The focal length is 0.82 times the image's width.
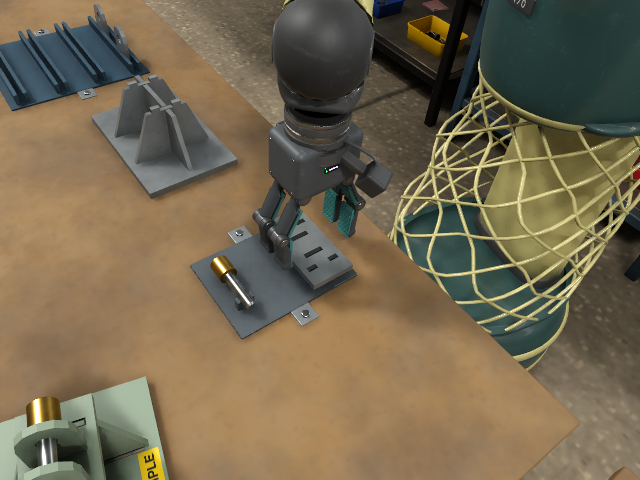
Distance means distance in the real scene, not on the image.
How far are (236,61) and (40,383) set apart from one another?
7.441 ft

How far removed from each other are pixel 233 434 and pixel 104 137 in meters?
0.49

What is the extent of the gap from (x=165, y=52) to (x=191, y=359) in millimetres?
619

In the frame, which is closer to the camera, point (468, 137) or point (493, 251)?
point (493, 251)

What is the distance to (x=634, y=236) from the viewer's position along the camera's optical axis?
1.95m

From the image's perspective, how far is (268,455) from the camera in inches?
19.23

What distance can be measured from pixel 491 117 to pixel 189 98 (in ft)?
4.79

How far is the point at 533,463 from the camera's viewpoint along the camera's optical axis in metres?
0.50

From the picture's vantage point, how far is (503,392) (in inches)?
21.57

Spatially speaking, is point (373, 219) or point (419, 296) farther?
point (373, 219)

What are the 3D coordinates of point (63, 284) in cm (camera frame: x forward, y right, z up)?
(59.7, -29.0, -5.0)

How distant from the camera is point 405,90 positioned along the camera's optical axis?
2487mm

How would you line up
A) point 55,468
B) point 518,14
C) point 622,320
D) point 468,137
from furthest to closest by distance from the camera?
point 468,137
point 622,320
point 518,14
point 55,468

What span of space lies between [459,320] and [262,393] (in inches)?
9.36

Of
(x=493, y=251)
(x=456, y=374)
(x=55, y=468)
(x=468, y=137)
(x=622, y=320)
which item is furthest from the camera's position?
(x=468, y=137)

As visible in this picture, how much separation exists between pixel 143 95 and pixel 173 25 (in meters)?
2.25

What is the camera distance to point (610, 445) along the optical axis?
1411 mm

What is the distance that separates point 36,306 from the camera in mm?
576

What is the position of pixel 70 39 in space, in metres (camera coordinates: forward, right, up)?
(0.938, -0.443, 0.356)

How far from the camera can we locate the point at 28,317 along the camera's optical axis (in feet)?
1.86

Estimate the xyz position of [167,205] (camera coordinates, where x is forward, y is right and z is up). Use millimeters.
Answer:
(691, -199, 45)

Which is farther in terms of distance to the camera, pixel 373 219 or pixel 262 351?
pixel 373 219

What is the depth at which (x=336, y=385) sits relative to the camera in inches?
21.25
